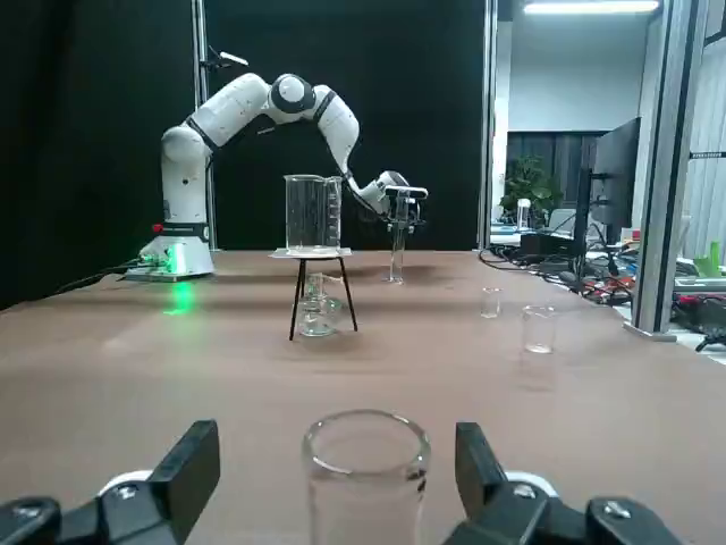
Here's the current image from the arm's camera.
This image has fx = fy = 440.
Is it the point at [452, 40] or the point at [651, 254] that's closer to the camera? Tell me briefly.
The point at [651, 254] is in front.
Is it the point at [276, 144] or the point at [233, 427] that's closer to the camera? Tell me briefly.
The point at [233, 427] is in front.
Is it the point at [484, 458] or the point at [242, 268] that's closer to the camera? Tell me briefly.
The point at [484, 458] is in front.
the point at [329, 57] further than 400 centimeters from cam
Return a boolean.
false
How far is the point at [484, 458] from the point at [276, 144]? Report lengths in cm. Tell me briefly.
Straight line: 183 centimeters.
